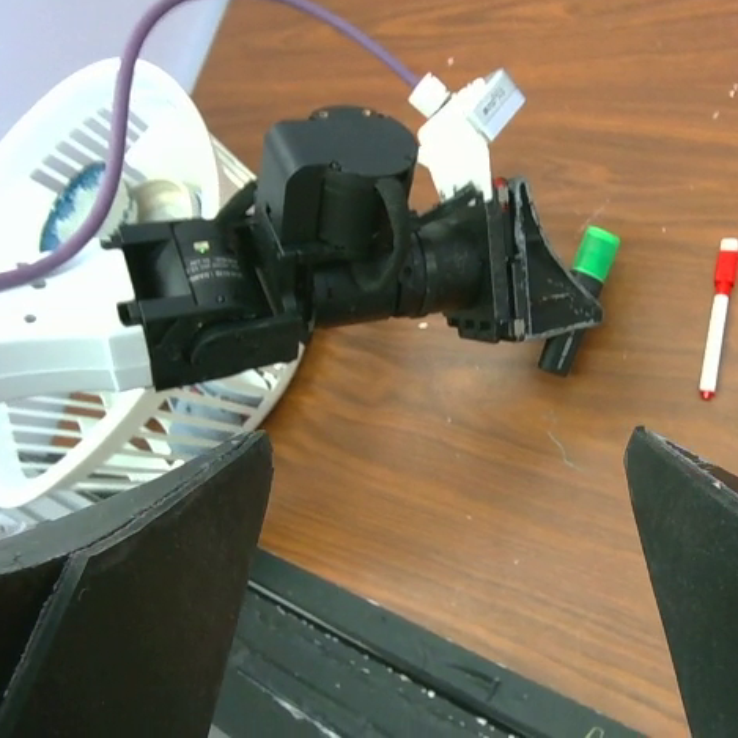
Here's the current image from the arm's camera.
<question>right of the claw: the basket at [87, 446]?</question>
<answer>No.</answer>
